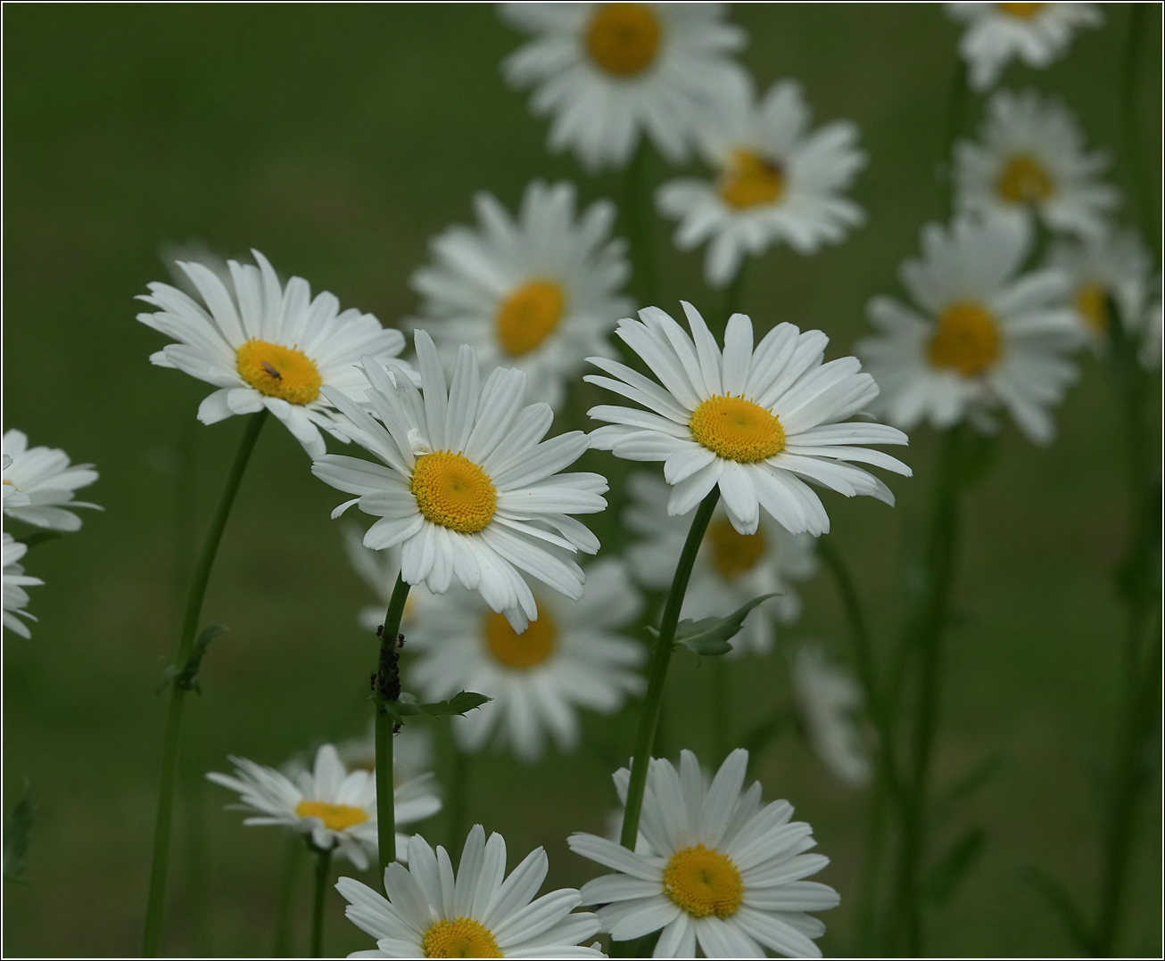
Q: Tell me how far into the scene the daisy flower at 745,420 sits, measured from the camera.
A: 35 centimeters
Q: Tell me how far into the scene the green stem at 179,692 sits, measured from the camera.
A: 36 centimeters
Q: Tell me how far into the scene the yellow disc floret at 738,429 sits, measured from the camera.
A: 35 centimeters
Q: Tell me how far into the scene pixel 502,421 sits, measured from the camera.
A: 35 centimeters
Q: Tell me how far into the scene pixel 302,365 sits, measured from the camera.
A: 37 centimeters
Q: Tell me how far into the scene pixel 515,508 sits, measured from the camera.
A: 35 centimeters
